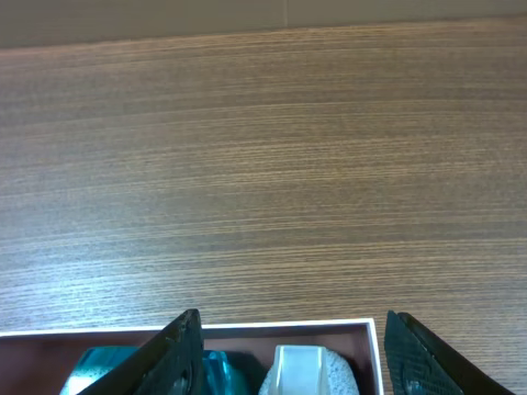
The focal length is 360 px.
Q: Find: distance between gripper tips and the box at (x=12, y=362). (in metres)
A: ~0.165m.
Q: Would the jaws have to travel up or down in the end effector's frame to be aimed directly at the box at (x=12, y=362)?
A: Down.
